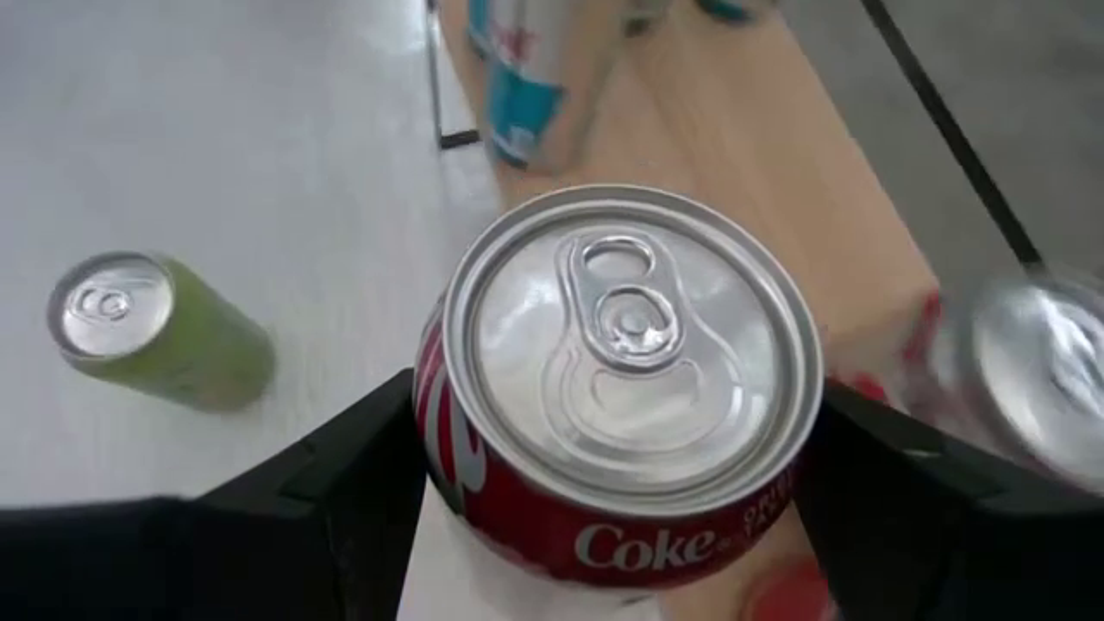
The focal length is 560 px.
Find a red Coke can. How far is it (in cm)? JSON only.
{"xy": [616, 383], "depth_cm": 7.9}
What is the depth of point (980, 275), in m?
1.468
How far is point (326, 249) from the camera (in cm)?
41.6
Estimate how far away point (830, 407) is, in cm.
8.5
